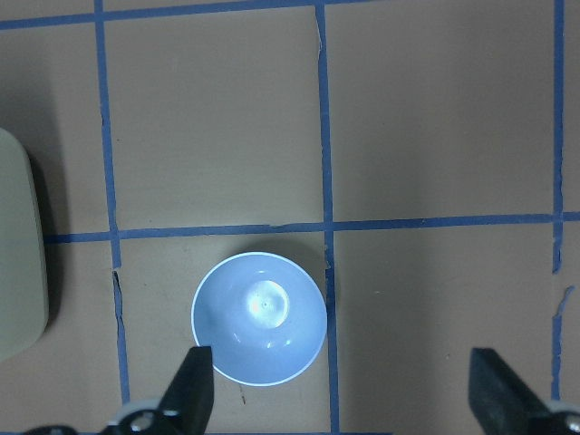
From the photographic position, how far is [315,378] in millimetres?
475

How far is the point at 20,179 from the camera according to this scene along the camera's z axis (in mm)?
442

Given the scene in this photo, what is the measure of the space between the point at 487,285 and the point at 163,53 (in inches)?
16.94

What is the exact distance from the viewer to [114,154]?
0.469 m

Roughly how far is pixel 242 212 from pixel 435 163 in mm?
214

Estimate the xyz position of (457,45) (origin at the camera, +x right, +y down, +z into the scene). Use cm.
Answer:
(17.0, -17.9, 43.4)

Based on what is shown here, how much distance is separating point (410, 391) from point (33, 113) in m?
0.524

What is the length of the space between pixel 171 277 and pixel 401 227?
0.262 meters

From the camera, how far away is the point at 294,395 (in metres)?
0.479

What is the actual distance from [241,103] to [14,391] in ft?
1.433

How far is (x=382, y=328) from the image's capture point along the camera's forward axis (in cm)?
46.4

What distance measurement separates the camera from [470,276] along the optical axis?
0.451m

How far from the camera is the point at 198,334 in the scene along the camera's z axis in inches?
16.81

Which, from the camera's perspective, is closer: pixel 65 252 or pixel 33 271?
pixel 33 271

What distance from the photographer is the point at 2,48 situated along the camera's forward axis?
46.8cm

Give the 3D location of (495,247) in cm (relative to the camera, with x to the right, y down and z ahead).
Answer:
(21.6, 3.0, 44.7)

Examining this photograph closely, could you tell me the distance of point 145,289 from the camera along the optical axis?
1.576 feet

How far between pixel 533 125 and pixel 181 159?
1.228 feet

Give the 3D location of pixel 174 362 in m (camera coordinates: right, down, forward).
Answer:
(-0.136, 0.165, 0.486)
